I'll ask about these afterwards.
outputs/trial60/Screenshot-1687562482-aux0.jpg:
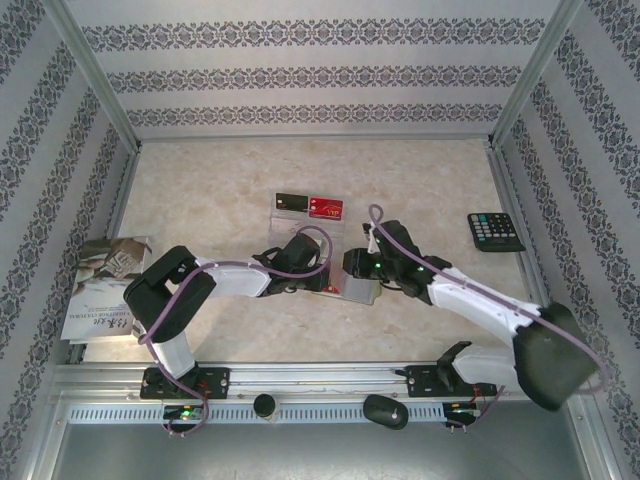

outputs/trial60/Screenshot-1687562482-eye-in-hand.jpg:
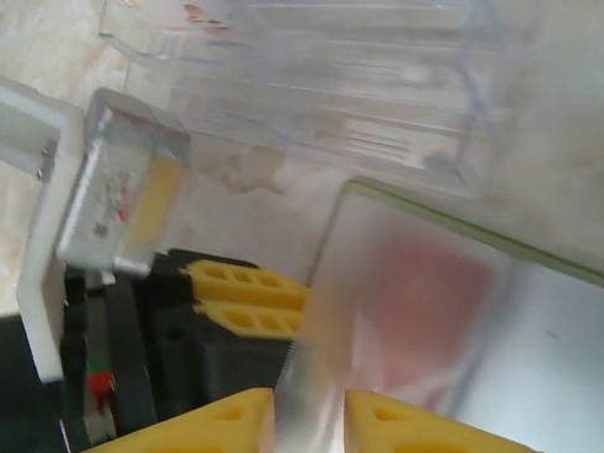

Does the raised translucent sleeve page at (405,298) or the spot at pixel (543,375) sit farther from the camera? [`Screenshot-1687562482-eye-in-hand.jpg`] The raised translucent sleeve page at (405,298).
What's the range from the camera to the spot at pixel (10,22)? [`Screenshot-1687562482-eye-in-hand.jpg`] About 45.2 centimetres.
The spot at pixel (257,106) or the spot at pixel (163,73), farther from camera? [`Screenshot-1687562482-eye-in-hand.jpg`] The spot at pixel (163,73).
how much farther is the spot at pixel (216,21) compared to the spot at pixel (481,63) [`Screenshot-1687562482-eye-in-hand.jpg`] About 3.9 centimetres.
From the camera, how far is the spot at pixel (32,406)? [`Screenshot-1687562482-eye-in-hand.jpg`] About 13.8 centimetres.
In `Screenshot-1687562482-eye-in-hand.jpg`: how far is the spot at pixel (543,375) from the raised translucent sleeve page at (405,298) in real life About 5.5 centimetres.
